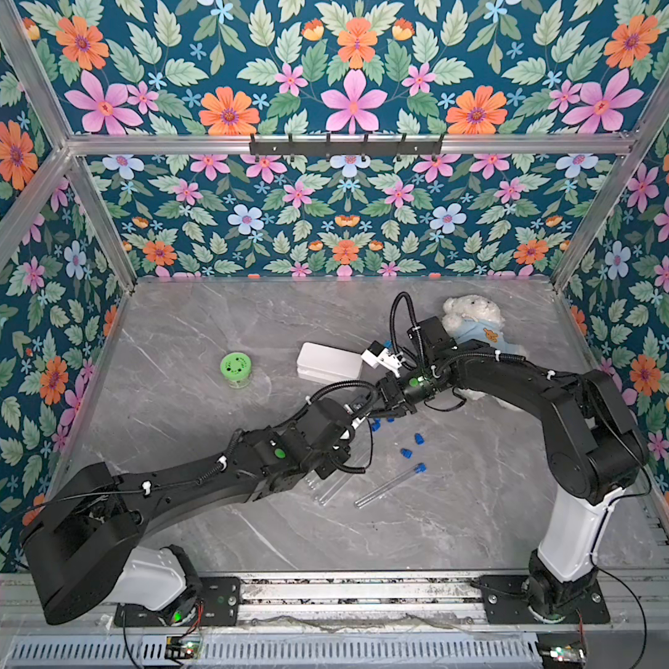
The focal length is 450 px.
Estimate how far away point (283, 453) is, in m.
0.61
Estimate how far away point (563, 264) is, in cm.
121.1
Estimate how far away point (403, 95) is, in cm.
88.2
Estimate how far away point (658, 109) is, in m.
0.88
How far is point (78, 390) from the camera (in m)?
1.04
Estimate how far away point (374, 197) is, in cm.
107.2
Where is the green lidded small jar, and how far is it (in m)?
(235, 367), 0.993 m
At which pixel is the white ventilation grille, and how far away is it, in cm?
(375, 650), 71.4 cm
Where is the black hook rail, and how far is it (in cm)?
(328, 146), 93.8 cm
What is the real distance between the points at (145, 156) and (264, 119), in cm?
28.0
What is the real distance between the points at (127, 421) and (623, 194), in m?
1.21
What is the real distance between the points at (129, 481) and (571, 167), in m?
1.06
